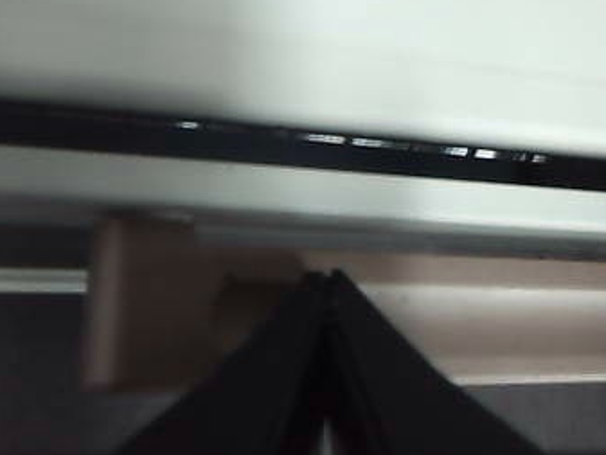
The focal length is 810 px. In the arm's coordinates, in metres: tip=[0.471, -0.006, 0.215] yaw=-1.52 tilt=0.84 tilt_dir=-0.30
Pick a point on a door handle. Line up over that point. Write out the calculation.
Door handle: at (454, 322)
Spot straight below the gripper: (328, 330)
Gap right in the picture: about 0.029 m
Gap up in the picture: about 0.006 m
Picture right, in the arm's axes = (cos(yaw), sin(yaw)) = (cos(-1.52), sin(-1.52)) = (0.051, -0.999)
Picture up, in the arm's axes = (-sin(yaw), cos(yaw)) = (0.999, 0.051)
Move = gap right * picture right + gap up * picture up = 0.029 * (0.051, -0.999) + 0.006 * (0.999, 0.051) = (0.007, -0.029) m
Goal = tip + move = (0.471, -0.006) + (0.007, -0.029) = (0.478, -0.035) m
Length of the move = sqrt(0.007^2 + (-0.029)^2) = 0.030 m
Lined up to begin with (within 0.02 m)? 0.030 >= 0.02, so no
